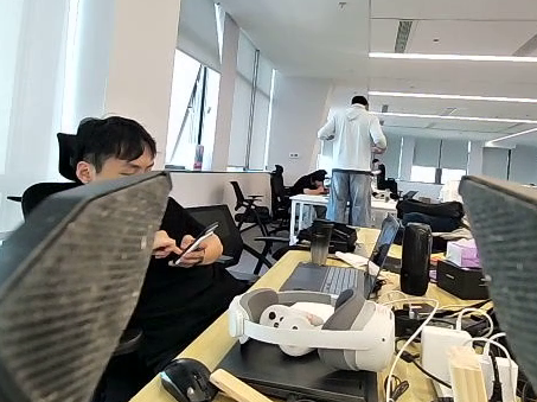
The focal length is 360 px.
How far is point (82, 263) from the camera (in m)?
0.064
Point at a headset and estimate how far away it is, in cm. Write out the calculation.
Location: (353, 340)
Endpoints: (229, 322), (394, 332)
Size in pixels = √((394 − 229)² + (332 − 322)²) = 165 px
Physical size ≈ 28.3 cm
Depth = focal length × physical size ÷ size in pixels = 360 × 28.3 ÷ 165 = 61.7 cm
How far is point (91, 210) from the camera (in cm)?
6.6
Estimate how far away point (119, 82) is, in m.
1.446
